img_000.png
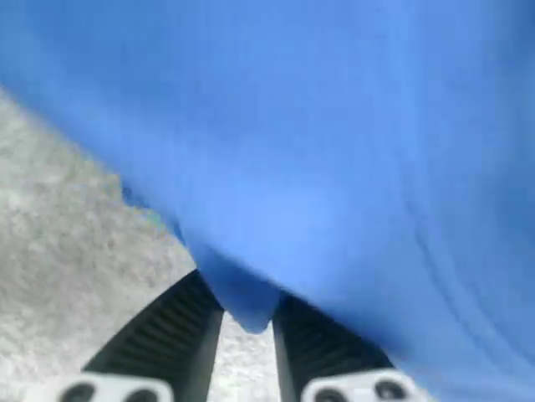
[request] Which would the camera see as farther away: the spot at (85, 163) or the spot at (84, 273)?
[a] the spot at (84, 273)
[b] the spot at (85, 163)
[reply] [a]
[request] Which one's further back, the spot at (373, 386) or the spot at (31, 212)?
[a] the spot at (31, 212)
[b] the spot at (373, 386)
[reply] [a]
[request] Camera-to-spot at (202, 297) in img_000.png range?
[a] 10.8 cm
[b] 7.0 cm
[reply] [a]
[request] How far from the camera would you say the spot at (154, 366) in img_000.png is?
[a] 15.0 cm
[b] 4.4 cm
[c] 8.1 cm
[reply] [c]
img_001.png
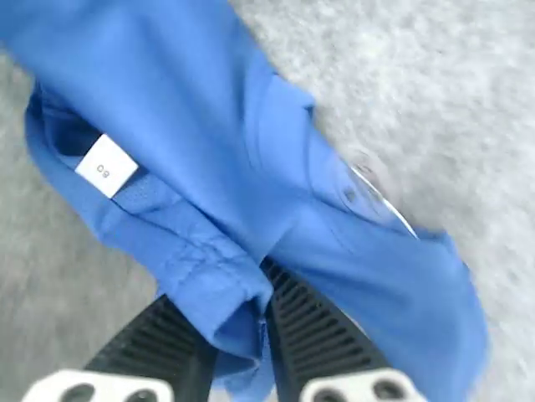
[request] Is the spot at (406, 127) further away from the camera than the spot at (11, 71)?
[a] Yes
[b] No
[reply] [a]
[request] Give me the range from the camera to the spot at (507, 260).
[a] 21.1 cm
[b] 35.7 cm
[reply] [a]
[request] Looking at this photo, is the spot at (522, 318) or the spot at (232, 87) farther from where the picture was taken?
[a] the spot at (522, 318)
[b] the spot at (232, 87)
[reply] [a]
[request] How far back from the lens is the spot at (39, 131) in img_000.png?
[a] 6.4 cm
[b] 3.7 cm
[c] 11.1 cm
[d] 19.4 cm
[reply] [c]
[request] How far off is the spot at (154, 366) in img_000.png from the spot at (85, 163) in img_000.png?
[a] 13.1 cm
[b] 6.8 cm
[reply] [b]
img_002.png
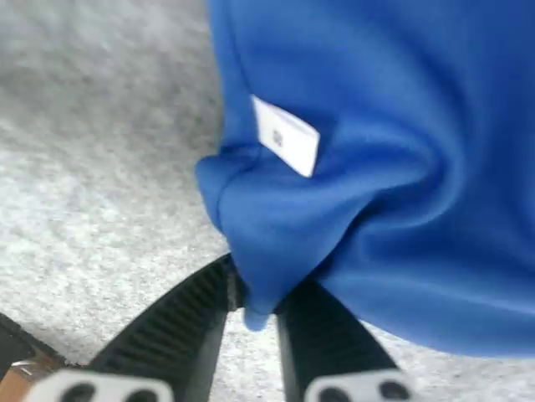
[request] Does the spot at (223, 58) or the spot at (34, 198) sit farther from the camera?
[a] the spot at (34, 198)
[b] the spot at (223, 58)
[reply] [a]
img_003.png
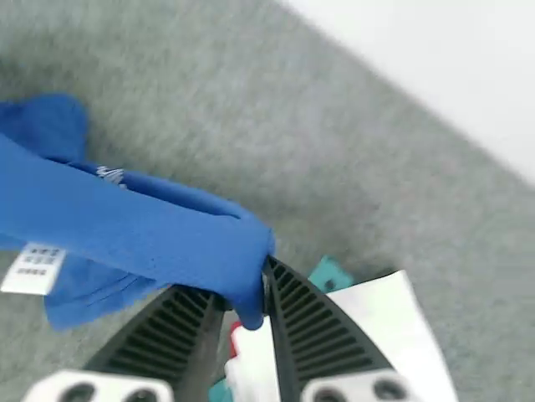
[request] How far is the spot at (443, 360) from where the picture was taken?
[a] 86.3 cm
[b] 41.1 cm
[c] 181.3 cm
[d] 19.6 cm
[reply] [b]
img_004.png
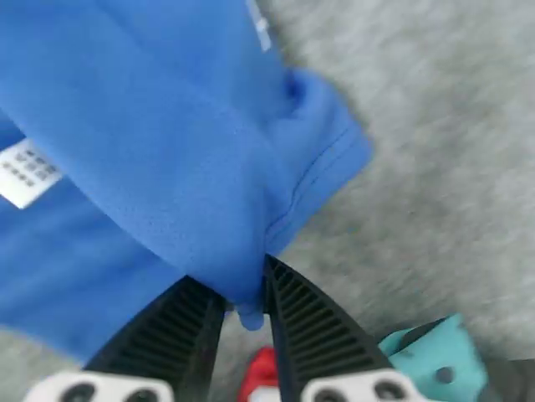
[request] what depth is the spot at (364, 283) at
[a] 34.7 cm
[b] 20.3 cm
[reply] [b]
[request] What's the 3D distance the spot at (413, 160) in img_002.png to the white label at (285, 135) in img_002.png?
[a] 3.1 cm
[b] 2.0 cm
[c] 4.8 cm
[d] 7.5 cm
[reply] [a]
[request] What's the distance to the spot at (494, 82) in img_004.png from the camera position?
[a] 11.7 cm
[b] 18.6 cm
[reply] [b]
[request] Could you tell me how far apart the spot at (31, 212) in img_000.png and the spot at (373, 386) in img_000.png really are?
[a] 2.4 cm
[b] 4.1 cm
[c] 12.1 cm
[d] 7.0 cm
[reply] [c]
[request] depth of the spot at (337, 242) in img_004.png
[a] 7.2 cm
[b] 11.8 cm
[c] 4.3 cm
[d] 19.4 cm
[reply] [d]
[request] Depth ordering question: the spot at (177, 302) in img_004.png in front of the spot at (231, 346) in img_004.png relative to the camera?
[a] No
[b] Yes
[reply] [b]
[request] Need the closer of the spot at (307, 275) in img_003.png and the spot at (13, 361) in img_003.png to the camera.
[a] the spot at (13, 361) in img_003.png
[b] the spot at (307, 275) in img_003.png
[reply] [a]
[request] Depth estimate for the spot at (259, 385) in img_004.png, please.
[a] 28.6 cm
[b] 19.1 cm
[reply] [b]
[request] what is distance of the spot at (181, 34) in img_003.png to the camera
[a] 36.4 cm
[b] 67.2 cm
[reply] [a]
